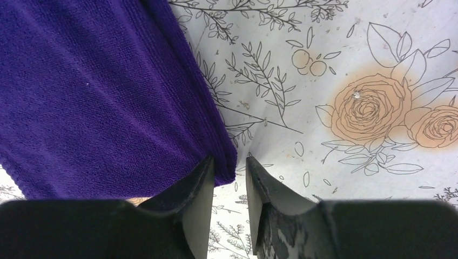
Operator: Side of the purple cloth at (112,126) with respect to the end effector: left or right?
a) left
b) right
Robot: a) left
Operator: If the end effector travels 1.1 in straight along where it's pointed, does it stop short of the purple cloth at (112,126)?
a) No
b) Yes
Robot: a) No
